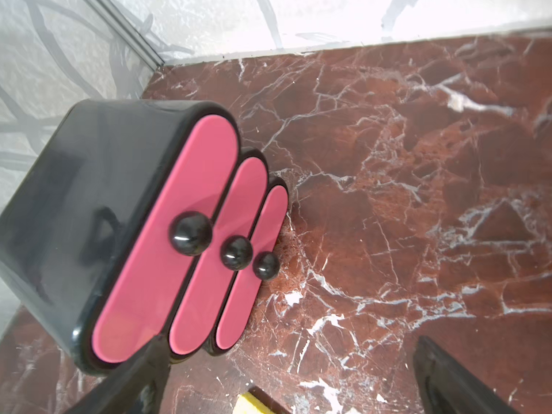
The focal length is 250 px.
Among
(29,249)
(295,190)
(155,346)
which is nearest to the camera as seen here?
(155,346)

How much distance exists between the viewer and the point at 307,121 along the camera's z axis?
37.3 centimetres

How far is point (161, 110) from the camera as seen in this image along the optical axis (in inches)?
7.71

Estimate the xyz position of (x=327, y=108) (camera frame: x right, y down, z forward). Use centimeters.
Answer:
(7.8, -13.8, 36.6)

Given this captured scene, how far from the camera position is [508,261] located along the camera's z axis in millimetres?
214

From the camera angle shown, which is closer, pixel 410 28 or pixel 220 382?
pixel 220 382

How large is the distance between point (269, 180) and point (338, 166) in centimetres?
10.5

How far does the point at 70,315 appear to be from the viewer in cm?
15.5

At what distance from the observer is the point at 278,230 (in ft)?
1.00

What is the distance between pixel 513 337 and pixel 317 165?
25.3 cm

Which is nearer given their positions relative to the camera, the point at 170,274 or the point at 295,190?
the point at 170,274

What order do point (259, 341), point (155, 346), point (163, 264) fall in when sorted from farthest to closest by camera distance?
point (259, 341)
point (163, 264)
point (155, 346)

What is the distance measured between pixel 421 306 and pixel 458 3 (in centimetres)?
37.0

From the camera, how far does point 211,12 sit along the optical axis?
19.32 inches

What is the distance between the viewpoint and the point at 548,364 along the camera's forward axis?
0.18 metres

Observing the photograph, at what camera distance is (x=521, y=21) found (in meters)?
0.29

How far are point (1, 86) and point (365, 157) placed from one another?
674 millimetres

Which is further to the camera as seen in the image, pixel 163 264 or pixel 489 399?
pixel 163 264

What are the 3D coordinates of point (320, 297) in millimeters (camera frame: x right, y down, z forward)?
(50, 94, 273)

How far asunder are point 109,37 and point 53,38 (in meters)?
0.11

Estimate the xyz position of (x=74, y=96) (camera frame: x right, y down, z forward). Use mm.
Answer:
(-452, -233, 577)

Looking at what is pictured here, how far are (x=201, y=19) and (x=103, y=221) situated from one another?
0.50m

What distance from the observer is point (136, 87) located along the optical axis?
674 mm
